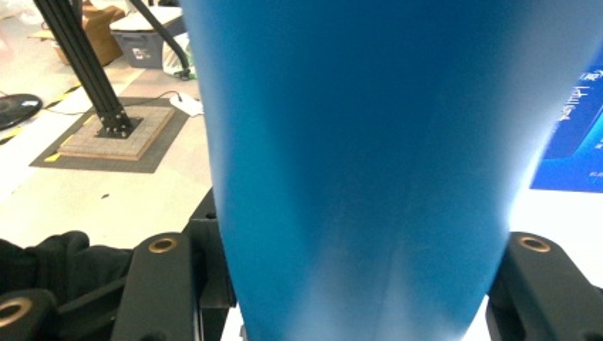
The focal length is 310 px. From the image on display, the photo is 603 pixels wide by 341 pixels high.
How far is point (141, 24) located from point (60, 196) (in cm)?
137.3

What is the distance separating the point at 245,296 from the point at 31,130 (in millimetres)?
2170

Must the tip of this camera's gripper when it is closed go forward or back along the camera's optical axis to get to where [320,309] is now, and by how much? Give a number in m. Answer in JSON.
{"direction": "back", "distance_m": 0.052}

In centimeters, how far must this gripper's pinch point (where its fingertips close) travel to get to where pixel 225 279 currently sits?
4.8

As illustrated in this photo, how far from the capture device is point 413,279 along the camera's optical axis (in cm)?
5.6

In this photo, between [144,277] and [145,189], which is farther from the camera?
[145,189]

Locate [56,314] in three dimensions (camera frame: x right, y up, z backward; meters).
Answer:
(-0.049, -0.029, -0.061)

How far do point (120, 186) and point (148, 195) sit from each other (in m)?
0.15

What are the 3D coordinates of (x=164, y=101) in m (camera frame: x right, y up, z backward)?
(-0.806, 0.404, -1.817)

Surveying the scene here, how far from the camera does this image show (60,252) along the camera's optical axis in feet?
1.24

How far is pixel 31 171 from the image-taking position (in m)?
1.41

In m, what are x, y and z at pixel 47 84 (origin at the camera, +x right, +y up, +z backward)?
(-1.729, 0.584, -2.092)

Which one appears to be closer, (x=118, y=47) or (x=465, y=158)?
(x=465, y=158)

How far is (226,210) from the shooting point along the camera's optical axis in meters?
0.06

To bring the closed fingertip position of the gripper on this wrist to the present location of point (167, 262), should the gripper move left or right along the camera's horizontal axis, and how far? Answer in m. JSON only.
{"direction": "left", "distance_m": 0.039}

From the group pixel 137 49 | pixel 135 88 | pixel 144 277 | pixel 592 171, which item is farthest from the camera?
pixel 137 49

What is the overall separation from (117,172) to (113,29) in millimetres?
1312

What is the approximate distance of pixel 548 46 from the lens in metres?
0.04

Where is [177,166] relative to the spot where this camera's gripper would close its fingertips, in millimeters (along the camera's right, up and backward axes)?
(-567, 20, -1277)

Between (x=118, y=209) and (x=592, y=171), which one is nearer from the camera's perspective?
(x=592, y=171)

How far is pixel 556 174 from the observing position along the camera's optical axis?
311 mm

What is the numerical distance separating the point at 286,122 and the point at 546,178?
376 millimetres

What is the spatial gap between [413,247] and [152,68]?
2.51 metres

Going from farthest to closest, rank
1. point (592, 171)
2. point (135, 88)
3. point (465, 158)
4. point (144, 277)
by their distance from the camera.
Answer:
point (135, 88) → point (592, 171) → point (144, 277) → point (465, 158)

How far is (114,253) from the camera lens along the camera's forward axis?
0.41 m

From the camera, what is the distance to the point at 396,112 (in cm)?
3.8

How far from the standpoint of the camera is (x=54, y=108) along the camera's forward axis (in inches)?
72.75
